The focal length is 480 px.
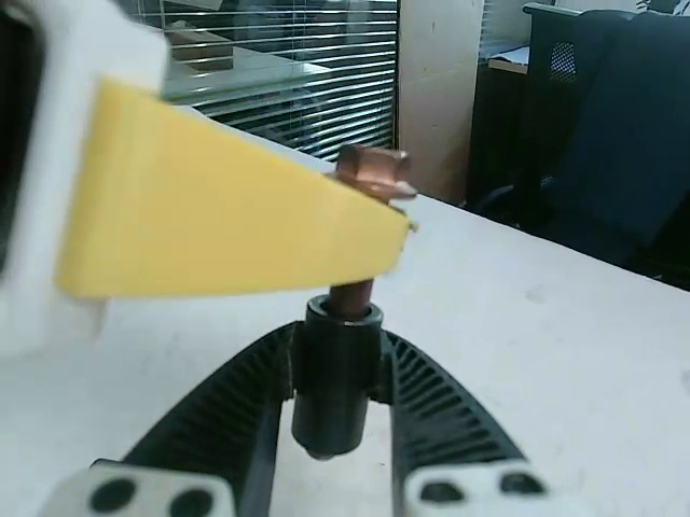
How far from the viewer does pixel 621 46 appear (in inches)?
21.67

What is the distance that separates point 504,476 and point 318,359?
0.185 ft

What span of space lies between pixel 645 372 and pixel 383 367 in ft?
0.865

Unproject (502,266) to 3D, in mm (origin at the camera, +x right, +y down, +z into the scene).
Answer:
(123, 6, 406)

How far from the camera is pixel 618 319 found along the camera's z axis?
35.5 centimetres

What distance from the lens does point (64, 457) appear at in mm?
232

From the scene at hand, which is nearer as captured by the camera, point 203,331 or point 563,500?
point 563,500

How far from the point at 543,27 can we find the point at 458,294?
1.452 feet

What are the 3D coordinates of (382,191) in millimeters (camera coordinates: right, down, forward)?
(6, -16, 115)

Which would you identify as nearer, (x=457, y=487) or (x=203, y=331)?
(x=457, y=487)

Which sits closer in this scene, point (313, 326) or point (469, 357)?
point (313, 326)

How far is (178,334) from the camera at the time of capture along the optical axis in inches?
12.04

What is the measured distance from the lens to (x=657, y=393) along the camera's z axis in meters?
0.297

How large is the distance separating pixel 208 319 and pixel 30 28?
0.280 meters

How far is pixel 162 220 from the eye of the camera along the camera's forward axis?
0.063m

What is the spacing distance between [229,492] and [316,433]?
0.056 meters

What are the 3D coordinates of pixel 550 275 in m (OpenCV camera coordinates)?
(0.160, 0.013, 0.400)

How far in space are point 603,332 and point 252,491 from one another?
32.3 cm

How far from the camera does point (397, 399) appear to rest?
101 mm

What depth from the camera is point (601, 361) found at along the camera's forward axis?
0.316 metres

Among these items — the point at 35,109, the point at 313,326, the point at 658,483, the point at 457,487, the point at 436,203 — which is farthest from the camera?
the point at 436,203

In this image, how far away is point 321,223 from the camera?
9.2 cm

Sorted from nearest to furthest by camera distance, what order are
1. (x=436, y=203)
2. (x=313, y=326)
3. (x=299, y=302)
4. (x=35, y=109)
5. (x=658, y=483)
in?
(x=35, y=109)
(x=313, y=326)
(x=658, y=483)
(x=299, y=302)
(x=436, y=203)
